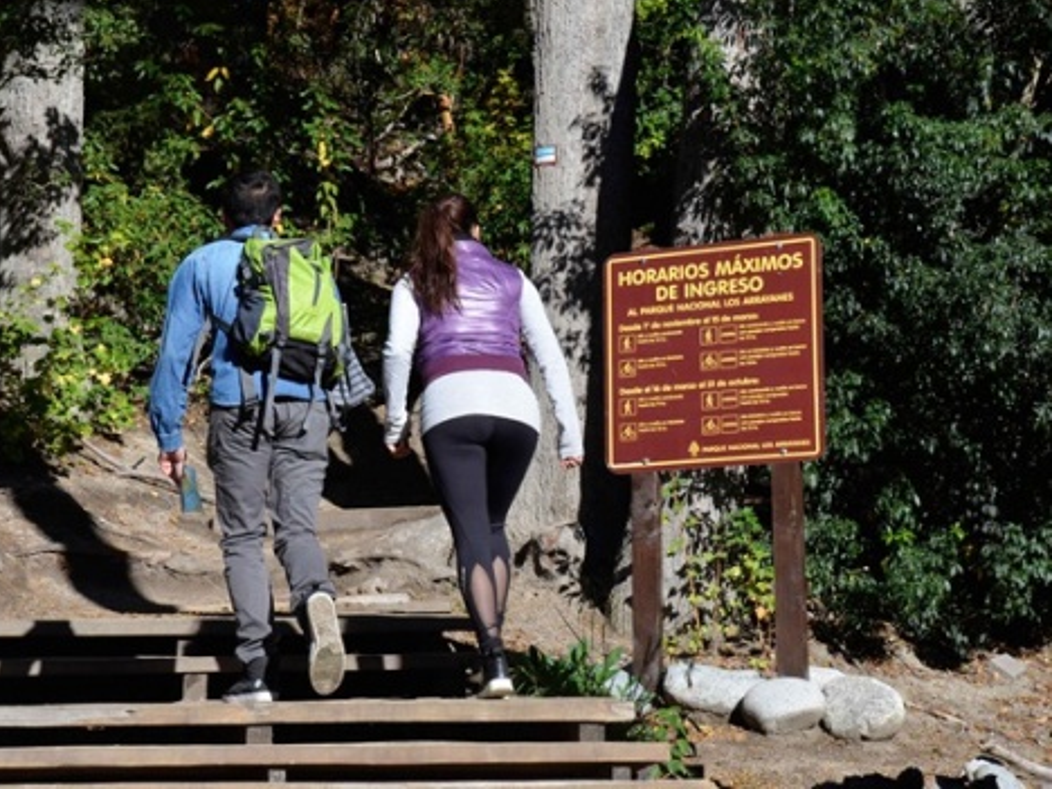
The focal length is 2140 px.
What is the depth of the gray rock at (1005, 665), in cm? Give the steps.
Endpoints: (988, 658), (1025, 673)
True span ≈ 25.8 cm
Span in pixels = √((1025 − 988)² + (673 − 658)²) = 40 px
Depth = focal length × true span / span in pixels = 2140 × 25.8 / 40 = 1380.3 cm
